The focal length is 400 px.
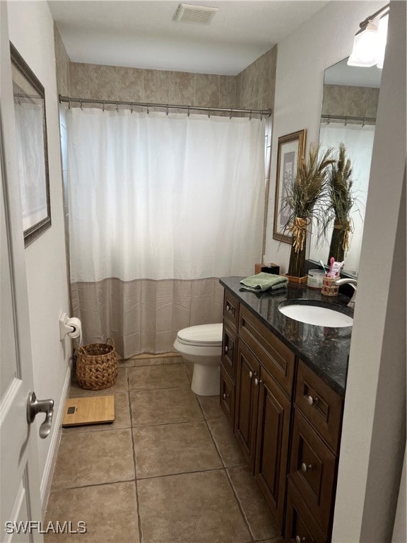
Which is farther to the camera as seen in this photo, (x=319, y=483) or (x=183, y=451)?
(x=183, y=451)

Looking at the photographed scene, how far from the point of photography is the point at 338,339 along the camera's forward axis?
151 centimetres

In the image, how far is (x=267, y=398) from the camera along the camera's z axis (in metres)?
1.75

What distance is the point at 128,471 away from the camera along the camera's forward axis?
6.89 feet

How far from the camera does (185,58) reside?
3.16 meters

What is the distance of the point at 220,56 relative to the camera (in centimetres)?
307

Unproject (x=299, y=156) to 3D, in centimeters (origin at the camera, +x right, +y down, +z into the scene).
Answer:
(60, -72, 251)

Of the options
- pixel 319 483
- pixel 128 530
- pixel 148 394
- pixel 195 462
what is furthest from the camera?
pixel 148 394

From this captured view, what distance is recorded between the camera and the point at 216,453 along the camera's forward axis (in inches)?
88.9

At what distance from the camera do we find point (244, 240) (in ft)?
10.5

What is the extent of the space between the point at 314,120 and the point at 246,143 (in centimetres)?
80

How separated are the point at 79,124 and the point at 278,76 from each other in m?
1.45

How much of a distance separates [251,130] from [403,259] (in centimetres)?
255

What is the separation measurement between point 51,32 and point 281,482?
275 cm

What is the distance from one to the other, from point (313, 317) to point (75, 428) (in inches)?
63.4

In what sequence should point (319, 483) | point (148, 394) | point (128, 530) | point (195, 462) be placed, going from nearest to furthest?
point (319, 483), point (128, 530), point (195, 462), point (148, 394)

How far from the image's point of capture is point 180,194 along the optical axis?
10.1 feet

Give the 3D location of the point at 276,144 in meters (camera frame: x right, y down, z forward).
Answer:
(0.53, -0.93, 2.91)

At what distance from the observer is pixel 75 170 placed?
2906 mm

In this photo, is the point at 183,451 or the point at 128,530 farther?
the point at 183,451

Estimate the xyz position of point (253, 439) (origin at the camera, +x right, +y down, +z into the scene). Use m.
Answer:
(0.24, 0.81, 1.93)

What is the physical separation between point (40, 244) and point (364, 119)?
168 centimetres

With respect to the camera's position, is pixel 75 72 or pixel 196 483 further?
pixel 75 72
